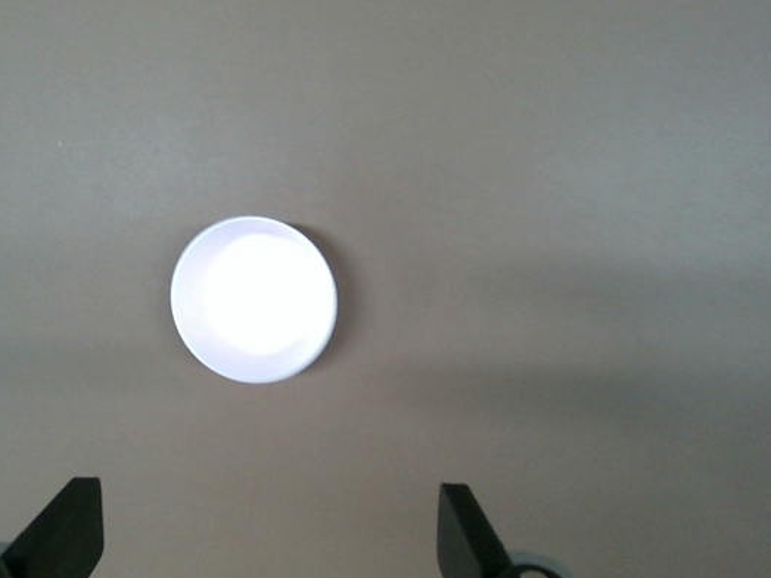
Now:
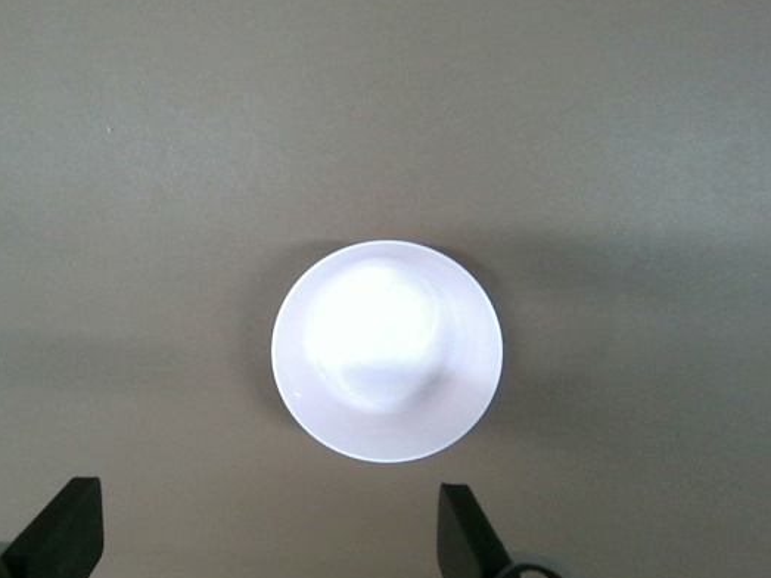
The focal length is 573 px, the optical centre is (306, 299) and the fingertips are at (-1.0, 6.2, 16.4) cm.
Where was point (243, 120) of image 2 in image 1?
[157, 134]
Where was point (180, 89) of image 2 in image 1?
[110, 112]
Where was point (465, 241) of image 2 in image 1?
[322, 221]
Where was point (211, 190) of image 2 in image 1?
[137, 188]
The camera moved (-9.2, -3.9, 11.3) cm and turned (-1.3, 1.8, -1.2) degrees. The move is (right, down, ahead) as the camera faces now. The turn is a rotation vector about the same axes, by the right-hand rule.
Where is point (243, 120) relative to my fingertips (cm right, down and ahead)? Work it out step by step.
Match in image 1: (157, 134)
Lens distortion: small
With the camera's turn undone = (157, 134) rotated by (1.3, -1.8, 1.2) degrees = (140, 115)
Disparity in x = 140 − 243 = -103 px
Pixels from centre = 140 − 306 = -166 px
Depth = (focal length × move right − pixels from centre × move ahead) / disparity = (573 × (-9.2) − (-166) × 11.3) / (-103) = (-5271.6 − (-1875.8)) / (-103) = -3395.8 / (-103) = 33.0 cm
Right of the camera = (x − centre x) × depth / focal length = (243 − 306) × 33.0 / 573 = -3.6 cm
Down from the camera = (y − centre y) × depth / focal length = (120 − 299) × 33.0 / 573 = -10.3 cm
From the fingertips = (right, down, depth) − fingertips = (-3.6, -10.3, 33.0) − (-1.0, 6.2, 16.4) = (-2.6, -16.5, 16.6) cm
Between the fingers? no
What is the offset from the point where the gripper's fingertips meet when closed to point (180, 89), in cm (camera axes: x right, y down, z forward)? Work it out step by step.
Match in image 1: (110, 112)
Lens distortion: small
With the camera's turn undone = (110, 112) rotated by (1.3, -1.8, 1.2) degrees = (92, 91)
Disparity in x = 92 − 180 = -88 px
Pixels from centre = 92 − 306 = -214 px
Depth = (focal length × move right − pixels from centre × move ahead) / disparity = (573 × (-9.2) − (-214) × 11.3) / (-88) = (-5271.6 − (-2418.2)) / (-88) = -2853.4 / (-88) = 32.4 cm
Right of the camera = (x − centre x) × depth / focal length = (180 − 306) × 32.4 / 573 = -7.1 cm
Down from the camera = (y − centre y) × depth / focal length = (89 − 299) × 32.4 / 573 = -11.9 cm
From the fingertips = (right, down, depth) − fingertips = (-7.1, -11.9, 32.4) − (-1.0, 6.2, 16.4) = (-6.1, -18.1, 16.0) cm
Between the fingers? no
